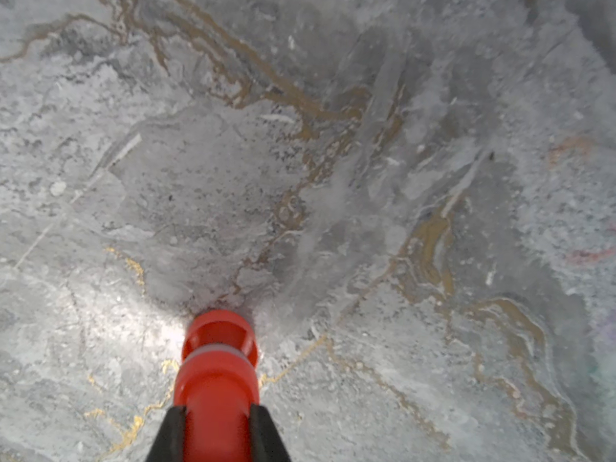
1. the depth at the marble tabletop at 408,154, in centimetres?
Its depth is about 12 centimetres.
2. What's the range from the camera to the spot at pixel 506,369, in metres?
Roughly 0.16 metres from the viewpoint.
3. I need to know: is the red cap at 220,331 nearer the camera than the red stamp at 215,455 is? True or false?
false
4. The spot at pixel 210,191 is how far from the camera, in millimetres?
Roughly 107 millimetres from the viewpoint.
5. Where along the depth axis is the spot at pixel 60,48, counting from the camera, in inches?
I'd say 3 inches.
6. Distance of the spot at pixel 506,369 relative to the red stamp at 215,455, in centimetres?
I'd say 12 centimetres.
